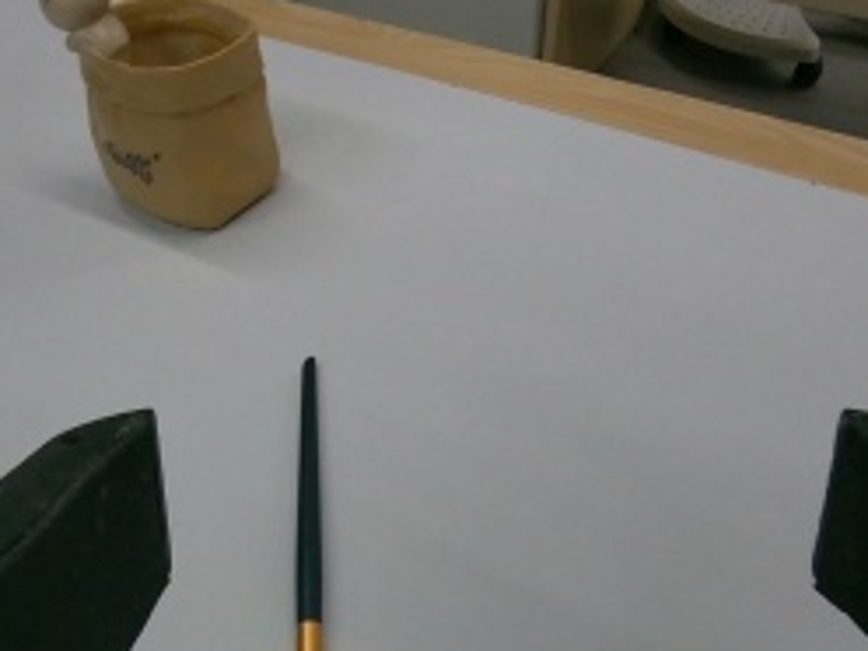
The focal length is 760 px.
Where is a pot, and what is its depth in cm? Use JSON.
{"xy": [176, 127], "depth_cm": 30.6}
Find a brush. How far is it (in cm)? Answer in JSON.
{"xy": [306, 544], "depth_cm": 23.1}
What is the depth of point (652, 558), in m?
0.230
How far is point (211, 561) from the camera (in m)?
0.233
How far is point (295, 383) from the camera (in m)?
0.283
